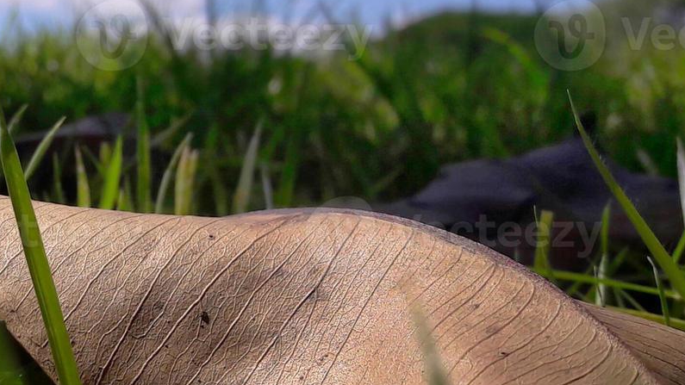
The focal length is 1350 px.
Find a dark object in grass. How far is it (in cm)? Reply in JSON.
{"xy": [539, 189], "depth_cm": 27.1}
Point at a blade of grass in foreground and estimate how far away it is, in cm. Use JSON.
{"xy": [52, 322], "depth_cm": 16.4}
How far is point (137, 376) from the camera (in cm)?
16.9
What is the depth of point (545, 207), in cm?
26.9
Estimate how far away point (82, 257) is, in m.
0.177
